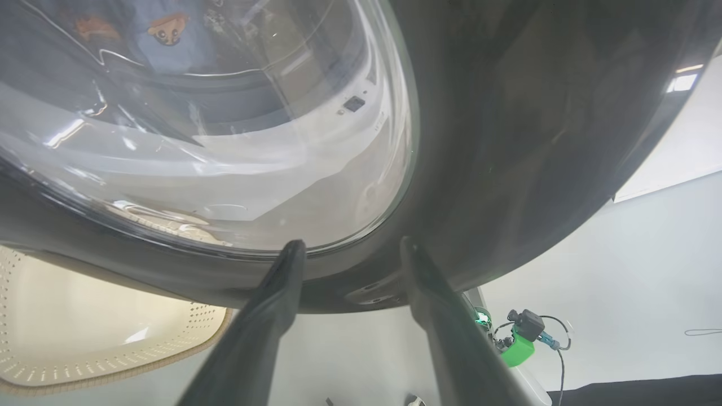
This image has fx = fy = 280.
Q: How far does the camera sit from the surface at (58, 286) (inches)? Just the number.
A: 16.0
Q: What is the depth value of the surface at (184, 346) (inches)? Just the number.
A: 18.9
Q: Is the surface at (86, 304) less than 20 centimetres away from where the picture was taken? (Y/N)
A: N
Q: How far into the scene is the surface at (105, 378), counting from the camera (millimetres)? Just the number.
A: 391
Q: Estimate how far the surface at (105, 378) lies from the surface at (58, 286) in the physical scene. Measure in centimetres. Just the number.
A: 16.1
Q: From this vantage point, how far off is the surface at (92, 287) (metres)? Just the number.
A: 0.439
